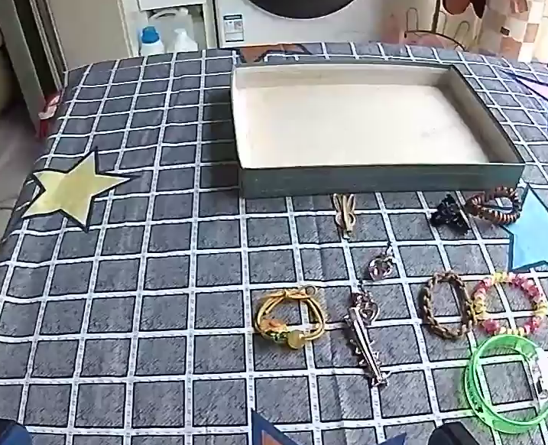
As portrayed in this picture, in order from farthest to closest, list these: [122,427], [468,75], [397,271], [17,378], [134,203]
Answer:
[468,75] → [134,203] → [397,271] → [17,378] → [122,427]

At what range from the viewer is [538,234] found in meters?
0.416

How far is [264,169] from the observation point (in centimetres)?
41.8

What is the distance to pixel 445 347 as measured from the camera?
1.092 ft

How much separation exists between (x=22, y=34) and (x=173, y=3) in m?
0.550

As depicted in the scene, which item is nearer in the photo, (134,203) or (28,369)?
(28,369)

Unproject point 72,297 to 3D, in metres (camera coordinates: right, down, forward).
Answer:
(-0.168, 0.060, 0.366)

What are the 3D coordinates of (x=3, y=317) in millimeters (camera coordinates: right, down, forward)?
(-231, 76, 350)

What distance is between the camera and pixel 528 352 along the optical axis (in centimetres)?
32.8

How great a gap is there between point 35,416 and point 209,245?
0.202 meters

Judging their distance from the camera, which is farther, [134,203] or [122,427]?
[134,203]

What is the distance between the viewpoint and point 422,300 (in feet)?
1.193

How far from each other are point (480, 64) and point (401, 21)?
1.085 m

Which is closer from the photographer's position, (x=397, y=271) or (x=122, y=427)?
(x=122, y=427)

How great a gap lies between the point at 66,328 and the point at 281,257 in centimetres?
18.6

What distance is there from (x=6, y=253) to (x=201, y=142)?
9.25 inches

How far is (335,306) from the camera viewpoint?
36.0 centimetres

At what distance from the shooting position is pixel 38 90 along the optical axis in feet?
4.423

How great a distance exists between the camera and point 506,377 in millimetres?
314

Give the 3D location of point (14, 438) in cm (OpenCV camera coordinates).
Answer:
(-5.9, 4.8, 8.7)

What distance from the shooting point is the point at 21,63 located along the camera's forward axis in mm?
1286

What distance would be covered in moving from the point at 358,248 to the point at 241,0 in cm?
139.2

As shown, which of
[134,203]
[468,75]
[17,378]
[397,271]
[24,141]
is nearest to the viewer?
[17,378]
